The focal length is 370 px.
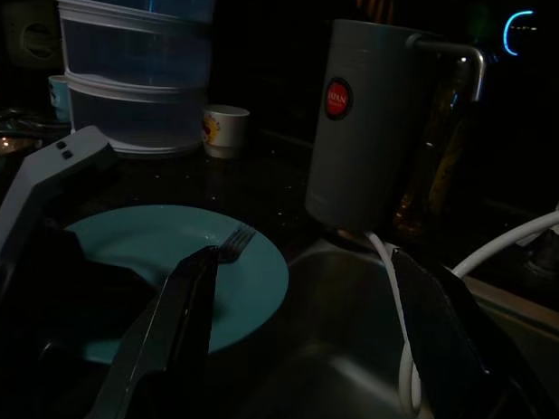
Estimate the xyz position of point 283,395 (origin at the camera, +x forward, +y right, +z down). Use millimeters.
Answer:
(457, 5, 229)

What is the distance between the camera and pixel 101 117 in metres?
0.556

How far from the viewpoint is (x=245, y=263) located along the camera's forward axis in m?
0.348

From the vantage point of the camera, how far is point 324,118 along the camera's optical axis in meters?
0.423

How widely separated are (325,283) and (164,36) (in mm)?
415

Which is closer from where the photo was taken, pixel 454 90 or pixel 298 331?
pixel 454 90

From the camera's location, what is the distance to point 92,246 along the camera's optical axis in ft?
1.111

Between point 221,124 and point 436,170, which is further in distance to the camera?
point 221,124

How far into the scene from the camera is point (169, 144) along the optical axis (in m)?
0.588

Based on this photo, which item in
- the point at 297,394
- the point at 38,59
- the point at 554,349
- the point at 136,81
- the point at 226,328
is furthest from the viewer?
the point at 38,59

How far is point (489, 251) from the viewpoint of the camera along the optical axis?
31.8 cm

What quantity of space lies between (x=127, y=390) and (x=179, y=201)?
0.416 m

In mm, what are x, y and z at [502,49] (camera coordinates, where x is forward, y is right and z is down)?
(433, 265, -190)

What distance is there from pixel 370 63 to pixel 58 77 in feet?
2.003

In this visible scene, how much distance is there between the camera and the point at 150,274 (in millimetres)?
326

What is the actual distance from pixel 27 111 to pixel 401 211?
2.251 feet

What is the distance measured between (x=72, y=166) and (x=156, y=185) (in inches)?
12.46

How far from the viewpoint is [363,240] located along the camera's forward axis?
1.575 feet

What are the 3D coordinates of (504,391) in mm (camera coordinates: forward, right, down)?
(64, 39, 32)

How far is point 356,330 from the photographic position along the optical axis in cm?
48.3

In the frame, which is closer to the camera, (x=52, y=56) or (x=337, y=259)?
(x=337, y=259)

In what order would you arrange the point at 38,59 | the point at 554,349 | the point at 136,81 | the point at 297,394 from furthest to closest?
the point at 38,59
the point at 136,81
the point at 297,394
the point at 554,349

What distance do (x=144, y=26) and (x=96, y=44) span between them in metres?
0.083
